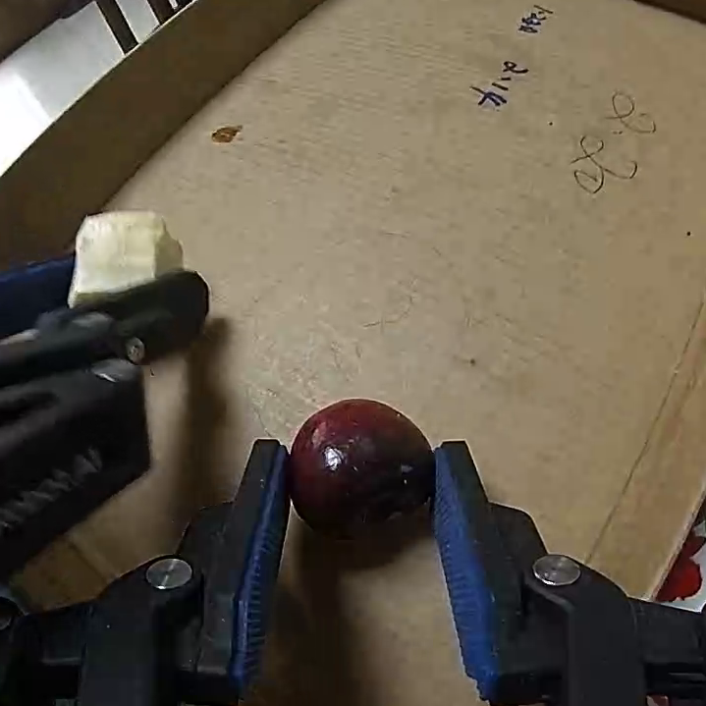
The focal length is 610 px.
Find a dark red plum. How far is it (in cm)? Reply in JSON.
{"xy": [361, 472], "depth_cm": 11.1}
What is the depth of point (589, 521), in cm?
12.1
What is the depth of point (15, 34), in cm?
243.9
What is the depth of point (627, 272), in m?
0.151
